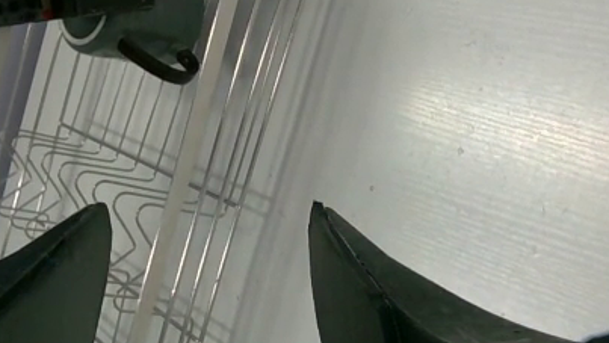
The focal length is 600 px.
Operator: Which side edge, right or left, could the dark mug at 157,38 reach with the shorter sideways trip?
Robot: Left
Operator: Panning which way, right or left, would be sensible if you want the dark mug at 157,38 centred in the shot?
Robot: Left
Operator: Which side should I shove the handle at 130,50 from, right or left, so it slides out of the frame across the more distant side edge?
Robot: Left
